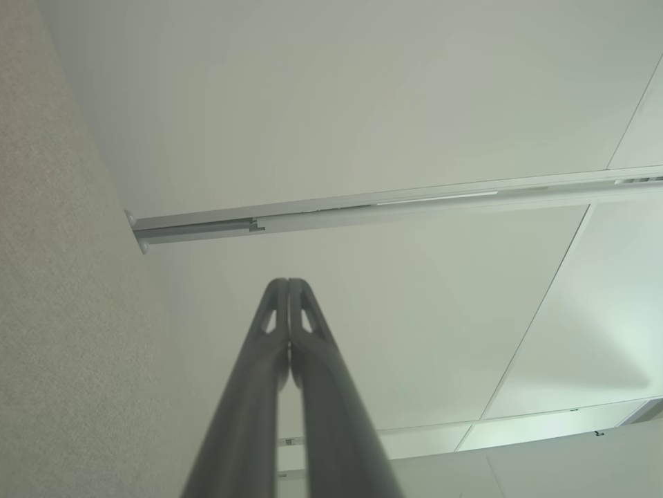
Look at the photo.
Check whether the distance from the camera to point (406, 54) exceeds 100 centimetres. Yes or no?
No

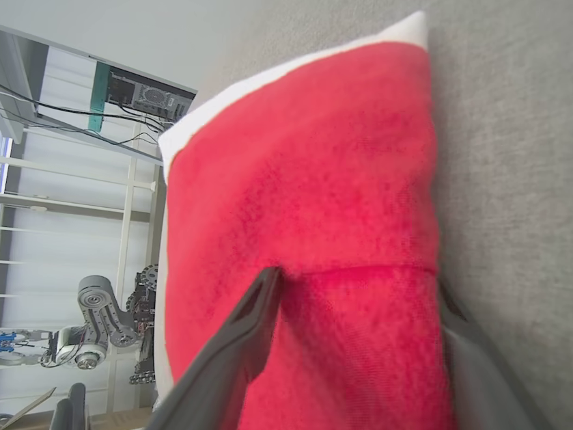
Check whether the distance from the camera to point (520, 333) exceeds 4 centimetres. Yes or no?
Yes

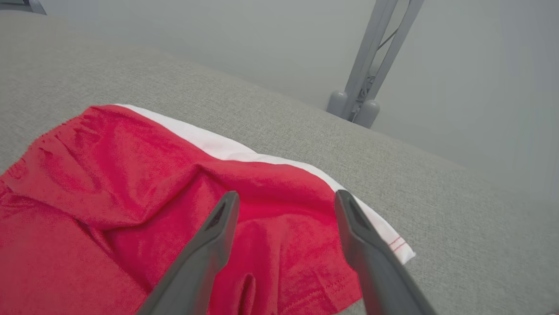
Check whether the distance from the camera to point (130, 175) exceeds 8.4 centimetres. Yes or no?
Yes

